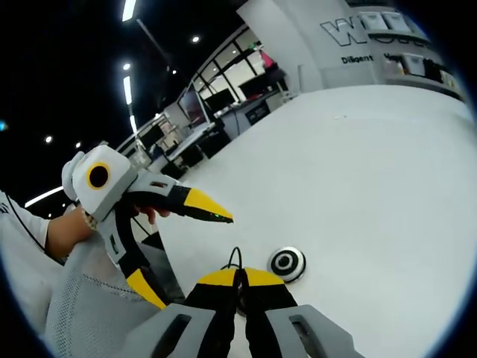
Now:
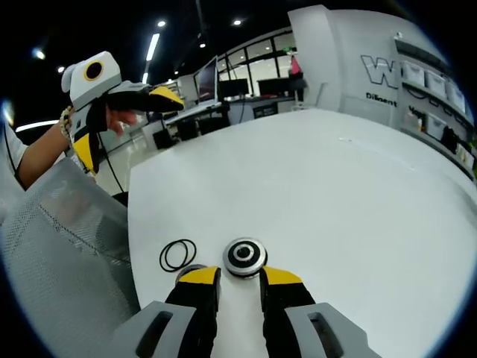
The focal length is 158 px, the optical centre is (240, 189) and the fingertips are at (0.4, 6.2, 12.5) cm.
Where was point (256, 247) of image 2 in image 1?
[293, 253]
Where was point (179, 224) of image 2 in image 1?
[218, 251]
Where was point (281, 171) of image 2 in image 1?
[293, 172]
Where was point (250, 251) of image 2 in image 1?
[289, 259]
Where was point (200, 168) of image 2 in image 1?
[219, 193]
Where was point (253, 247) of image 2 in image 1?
[291, 254]
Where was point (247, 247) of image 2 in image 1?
[285, 256]
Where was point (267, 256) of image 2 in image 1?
[304, 258]
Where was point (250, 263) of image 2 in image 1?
[292, 269]
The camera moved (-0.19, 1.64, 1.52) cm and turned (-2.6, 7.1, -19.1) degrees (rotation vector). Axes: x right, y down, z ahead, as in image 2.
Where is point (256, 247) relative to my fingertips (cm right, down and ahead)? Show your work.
In image 1: (293, 253)
Lens distortion: small
With the camera's turn undone = (293, 253) rotated by (2.6, -7.1, 19.1) degrees = (250, 253)
Parallax in x = 250 − 256 = -6 px, too small to triangulate
Depth by eye ≈ 14.4 cm
Right of the camera ≈ 1.5 cm
Down from the camera ≈ 5.5 cm
From the fingertips = (right, down, depth) − fingertips = (1.5, 5.5, 14.4) − (0.4, 6.2, 12.5) = (1.1, -0.7, 1.9) cm
Would closing now pinch that exact spot? no
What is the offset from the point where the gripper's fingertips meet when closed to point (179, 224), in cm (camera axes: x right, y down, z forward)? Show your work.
In image 1: (218, 251)
Lens distortion: small
With the camera's turn undone = (218, 251) rotated by (2.6, -7.1, 19.1) degrees = (180, 231)
Parallax in y = 231 − 224 = 7 px, too small to triangulate
Depth by eye ≈ 21.3 cm
Right of the camera ≈ -8.9 cm
Down from the camera ≈ 4.9 cm
From the fingertips = (right, down, depth) − fingertips = (-8.9, 4.9, 21.3) − (0.4, 6.2, 12.5) = (-9.3, -1.3, 8.8) cm
Would closing now pinch that exact spot? no
